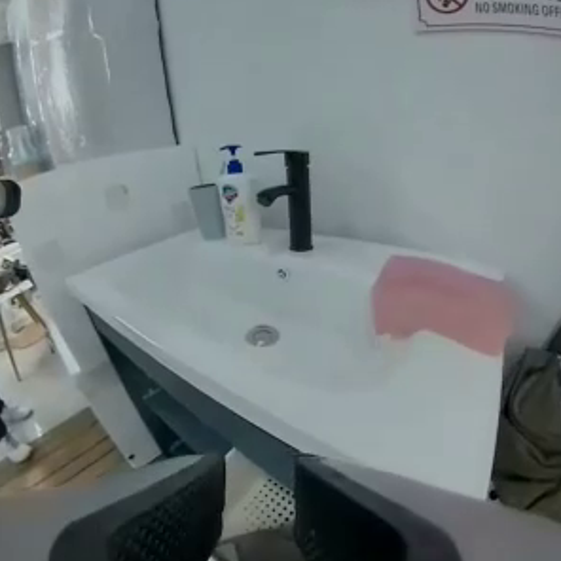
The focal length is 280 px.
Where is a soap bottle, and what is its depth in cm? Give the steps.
Location: (243, 218)
Edge pixels: (228, 147), (246, 242)
Span in the image = √((246 - 228)² + (242 - 147)²) = 97 px
Actual span ≈ 20.4 cm
Distance = focal length × actual span / span in the image = 280 × 20.4 / 97 = 58.9 cm
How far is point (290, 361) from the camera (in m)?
0.47
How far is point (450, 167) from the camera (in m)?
0.39
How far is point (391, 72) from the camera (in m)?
0.37
